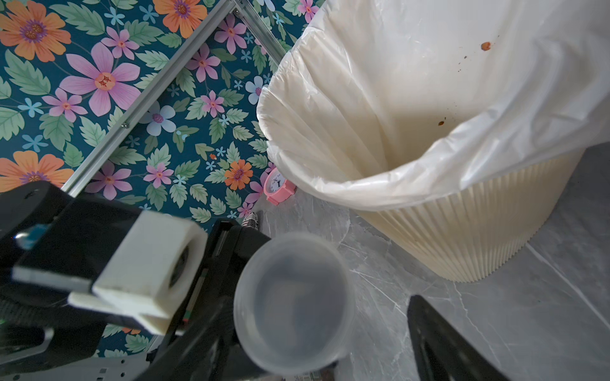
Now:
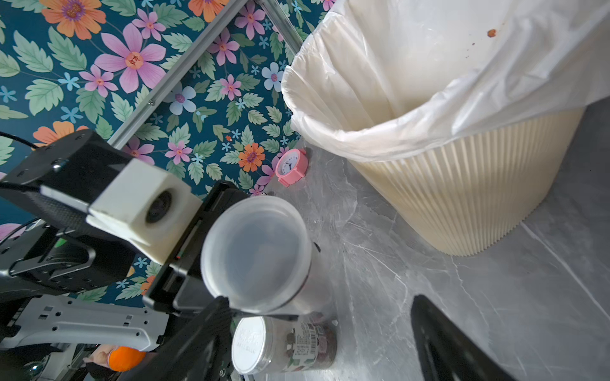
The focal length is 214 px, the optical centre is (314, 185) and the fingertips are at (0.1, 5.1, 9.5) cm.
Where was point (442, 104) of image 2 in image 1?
[447, 158]
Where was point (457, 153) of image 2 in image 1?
[463, 198]
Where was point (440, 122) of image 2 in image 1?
[445, 177]
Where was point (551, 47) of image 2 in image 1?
[589, 81]
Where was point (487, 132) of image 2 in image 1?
[499, 176]
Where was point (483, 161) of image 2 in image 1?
[492, 202]
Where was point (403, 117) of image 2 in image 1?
[396, 172]
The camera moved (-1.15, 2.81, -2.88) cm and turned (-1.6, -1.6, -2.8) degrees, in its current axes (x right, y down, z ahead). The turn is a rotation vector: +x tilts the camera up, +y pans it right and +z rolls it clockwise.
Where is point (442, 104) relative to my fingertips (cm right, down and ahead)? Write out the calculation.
Match in image 1: (447, 158)
Lens distortion: small, but non-square pixels can throw off triangulation
Estimated depth ≈ 10.7 cm
Right of the camera ≈ 6.3 cm
Down from the camera ≈ -3.8 cm
Offset = (right, down, depth) − fingertips = (6.3, -3.8, 10.7) − (0.1, 5.1, 9.5) = (6.2, -8.9, 1.2) cm
Between the fingers? no
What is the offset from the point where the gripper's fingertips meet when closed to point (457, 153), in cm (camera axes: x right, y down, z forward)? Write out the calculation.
Match in image 1: (463, 198)
Lens distortion: small
Corrected for the turn = (463, 198) rotated by (1.6, 1.6, 2.8) degrees = (471, 200)
Shift in y = 200 − 153 = 47 px
Pixels from centre = 200 − 185 = 15 px
Depth = (focal length × move down − pixels from centre × move ahead) / shift = (214 × 2.81 − 15 × (-2.88)) / 47 = (601.34 − (-43.2)) / 47 = 644.54 / 47 = 13.7 cm
Right of the camera ≈ 9.1 cm
Down from the camera ≈ -1.9 cm
Offset = (right, down, depth) − fingertips = (9.1, -1.9, 13.7) − (0.1, 5.1, 9.5) = (9.0, -7.0, 4.2) cm
Between the fingers? no
